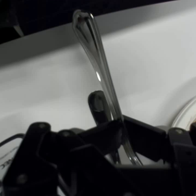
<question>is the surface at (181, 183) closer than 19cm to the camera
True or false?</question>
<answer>true</answer>
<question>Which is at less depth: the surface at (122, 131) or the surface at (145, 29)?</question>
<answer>the surface at (122, 131)</answer>
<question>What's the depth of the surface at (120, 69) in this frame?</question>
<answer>around 19.4cm</answer>
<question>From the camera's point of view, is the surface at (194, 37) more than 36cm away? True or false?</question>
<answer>false</answer>
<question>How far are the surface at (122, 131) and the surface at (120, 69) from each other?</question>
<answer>around 6.7cm</answer>
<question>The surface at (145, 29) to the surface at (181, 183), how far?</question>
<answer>around 15.6cm</answer>
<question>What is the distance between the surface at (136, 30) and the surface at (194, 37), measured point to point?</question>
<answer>around 5.8cm</answer>
